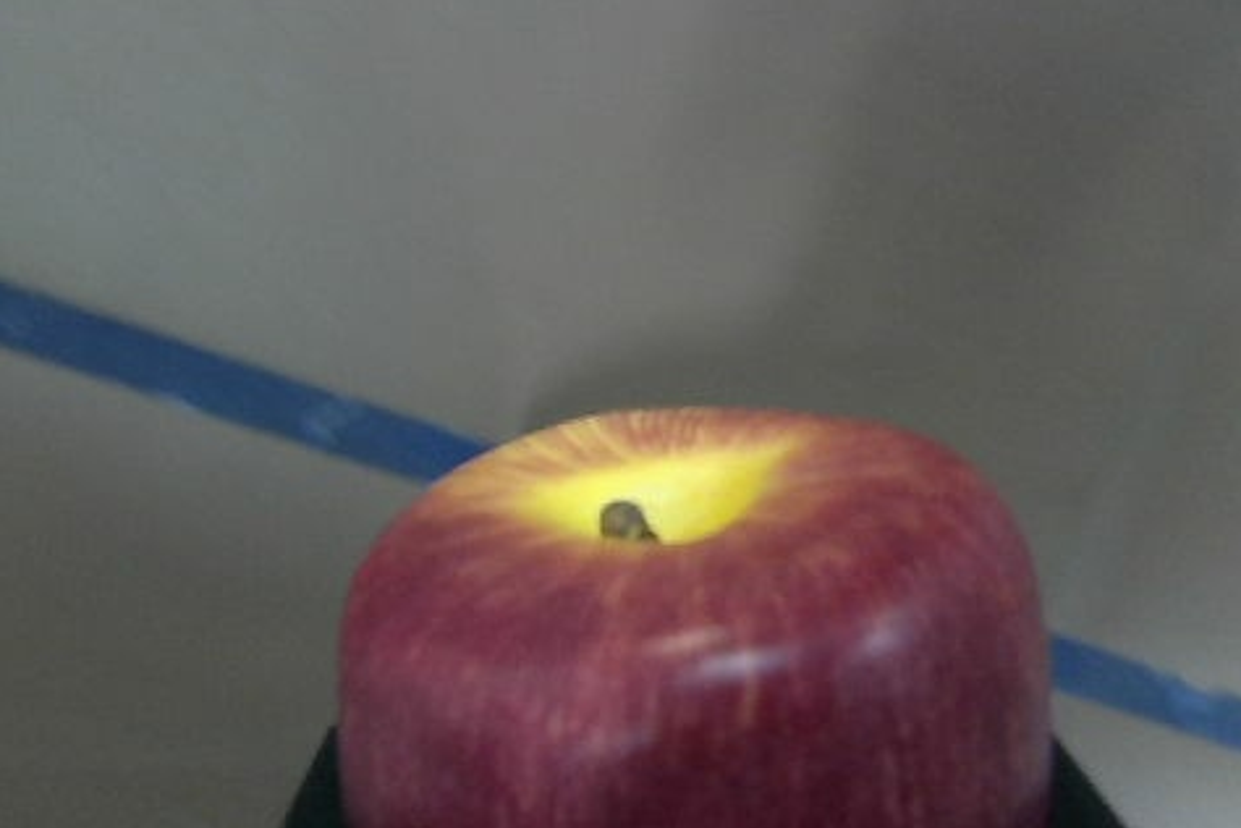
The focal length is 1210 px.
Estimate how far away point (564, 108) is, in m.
0.19
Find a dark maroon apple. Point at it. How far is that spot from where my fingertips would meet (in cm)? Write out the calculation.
Where the fingertips would meet: at (679, 765), depth ≈ 16.0 cm
Dark maroon apple: at (697, 672), depth ≈ 13.6 cm
Ahead = object depth − fingertip depth = 13.6 − 16.0 = -2.4 cm
Right of the fingertips ≈ 0.0 cm
Down from the fingertips ≈ -1.9 cm
Total distance = √(ahead² + right² + down²) = √((-2.4)² + 0.0² + (-1.9)²) = 3.1 cm
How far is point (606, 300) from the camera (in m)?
0.20
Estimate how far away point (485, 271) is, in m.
0.19
